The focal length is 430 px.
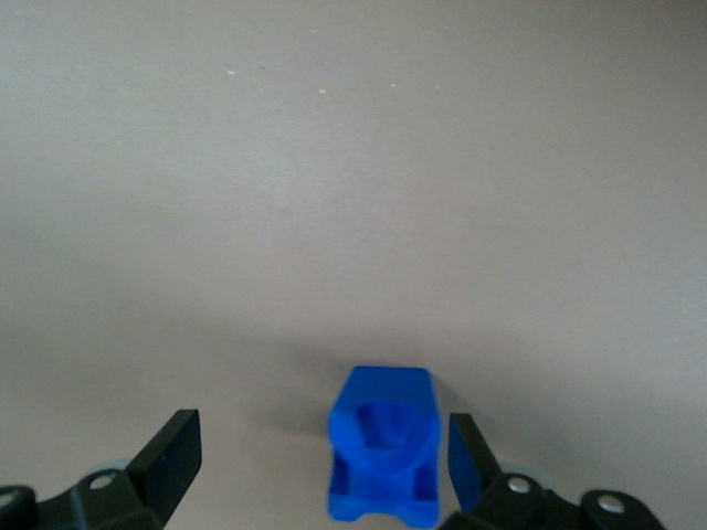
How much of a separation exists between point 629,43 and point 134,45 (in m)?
0.30

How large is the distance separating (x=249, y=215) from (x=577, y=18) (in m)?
0.22

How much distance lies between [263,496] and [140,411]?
0.09m

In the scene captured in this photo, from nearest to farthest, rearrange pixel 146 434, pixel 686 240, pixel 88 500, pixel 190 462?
pixel 88 500
pixel 190 462
pixel 686 240
pixel 146 434

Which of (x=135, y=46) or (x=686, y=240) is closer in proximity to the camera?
(x=686, y=240)

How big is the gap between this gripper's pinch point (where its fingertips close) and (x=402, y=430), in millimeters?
39

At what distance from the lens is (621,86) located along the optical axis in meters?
0.24

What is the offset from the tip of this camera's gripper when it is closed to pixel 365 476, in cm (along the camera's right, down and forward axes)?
(1.2, 3.2, 1.6)

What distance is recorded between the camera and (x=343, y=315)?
10.01 inches

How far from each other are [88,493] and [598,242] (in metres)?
0.25

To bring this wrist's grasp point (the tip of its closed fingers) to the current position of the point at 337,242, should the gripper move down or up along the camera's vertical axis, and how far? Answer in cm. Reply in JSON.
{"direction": "up", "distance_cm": 6.7}

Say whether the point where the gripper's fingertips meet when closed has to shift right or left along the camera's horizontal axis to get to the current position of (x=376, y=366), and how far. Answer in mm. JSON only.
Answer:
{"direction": "right", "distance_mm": 20}

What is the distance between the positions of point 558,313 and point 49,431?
12.86 inches

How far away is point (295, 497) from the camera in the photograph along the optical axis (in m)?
0.26

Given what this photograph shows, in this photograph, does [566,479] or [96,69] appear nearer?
[566,479]

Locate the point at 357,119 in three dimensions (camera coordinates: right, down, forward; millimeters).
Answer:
(-1, -87, 254)

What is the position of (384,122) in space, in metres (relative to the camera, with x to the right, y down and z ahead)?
(0.016, -0.085, 0.252)

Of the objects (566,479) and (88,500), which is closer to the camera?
(88,500)

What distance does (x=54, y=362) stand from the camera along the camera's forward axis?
0.897 ft

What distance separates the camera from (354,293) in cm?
25.4

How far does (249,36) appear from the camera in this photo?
0.856 feet

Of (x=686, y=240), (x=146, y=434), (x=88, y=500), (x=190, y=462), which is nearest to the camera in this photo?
(x=88, y=500)

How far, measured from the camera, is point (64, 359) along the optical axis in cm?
27.3

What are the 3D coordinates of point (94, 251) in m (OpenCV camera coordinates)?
(-0.169, -0.009, 0.271)

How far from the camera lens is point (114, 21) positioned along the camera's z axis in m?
0.27

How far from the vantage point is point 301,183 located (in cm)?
25.7

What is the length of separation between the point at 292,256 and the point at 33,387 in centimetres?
19.2
